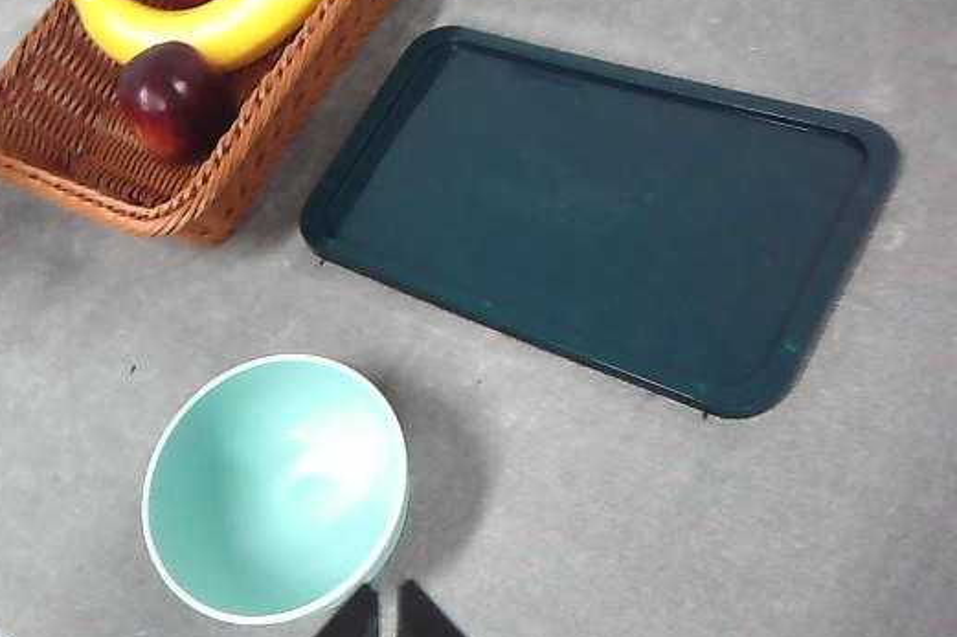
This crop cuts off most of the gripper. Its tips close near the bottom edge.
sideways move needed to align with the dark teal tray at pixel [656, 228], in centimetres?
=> Around 13 centimetres right.
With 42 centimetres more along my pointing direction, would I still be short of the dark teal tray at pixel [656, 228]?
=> no
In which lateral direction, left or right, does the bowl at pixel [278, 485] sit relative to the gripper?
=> Pretty sure it's left.
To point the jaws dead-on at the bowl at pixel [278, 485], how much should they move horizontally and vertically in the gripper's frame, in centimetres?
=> Move 5 centimetres left and 11 centimetres down.
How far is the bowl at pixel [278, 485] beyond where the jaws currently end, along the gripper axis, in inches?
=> 10 inches in the pointing direction.
